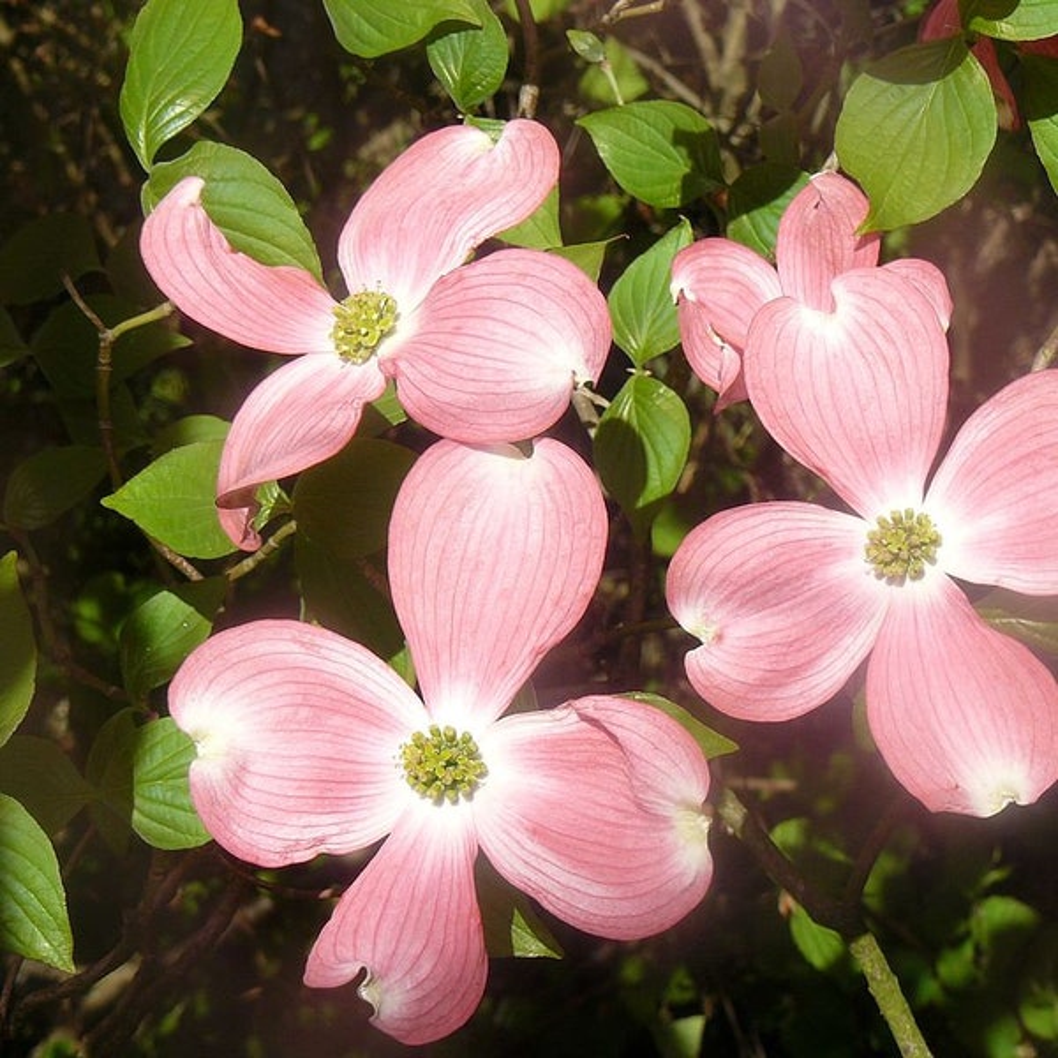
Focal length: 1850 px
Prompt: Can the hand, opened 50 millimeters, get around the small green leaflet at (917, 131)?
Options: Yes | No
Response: Yes

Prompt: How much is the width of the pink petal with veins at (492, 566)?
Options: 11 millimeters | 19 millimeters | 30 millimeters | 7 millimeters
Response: 30 millimeters

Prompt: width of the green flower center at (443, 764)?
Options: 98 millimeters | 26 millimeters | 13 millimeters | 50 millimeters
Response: 13 millimeters

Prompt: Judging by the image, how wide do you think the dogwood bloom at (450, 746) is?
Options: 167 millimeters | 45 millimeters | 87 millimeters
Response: 87 millimeters

